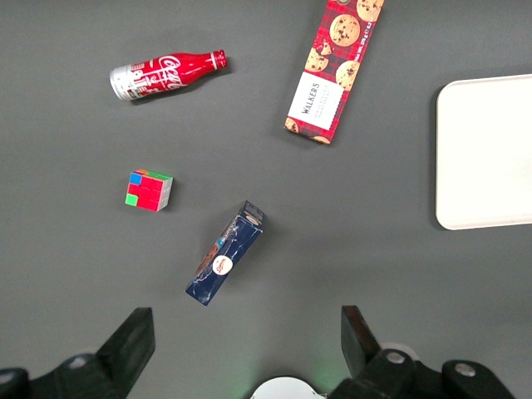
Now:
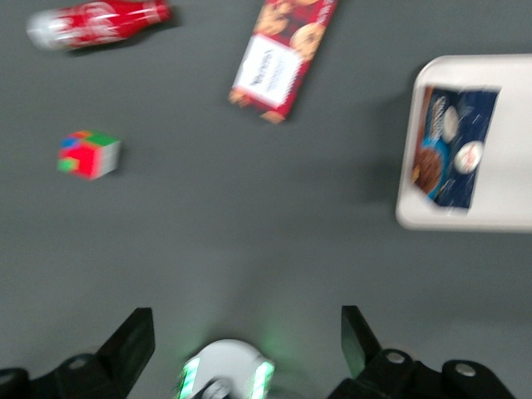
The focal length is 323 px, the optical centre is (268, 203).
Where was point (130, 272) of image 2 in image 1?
hidden
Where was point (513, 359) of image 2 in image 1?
out of view
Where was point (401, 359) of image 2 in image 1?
on the gripper
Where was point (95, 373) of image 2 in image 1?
on the gripper
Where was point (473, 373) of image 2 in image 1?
on the gripper
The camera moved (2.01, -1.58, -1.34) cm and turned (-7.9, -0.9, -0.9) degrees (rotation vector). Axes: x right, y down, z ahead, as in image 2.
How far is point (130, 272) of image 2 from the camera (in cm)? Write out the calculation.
Same point in image 1: hidden, so can't triangulate
Estimated depth ≈ 58.7 cm
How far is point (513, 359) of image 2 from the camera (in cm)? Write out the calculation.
Same point in image 1: out of view, so can't triangulate
Estimated depth ≈ 60.1 cm
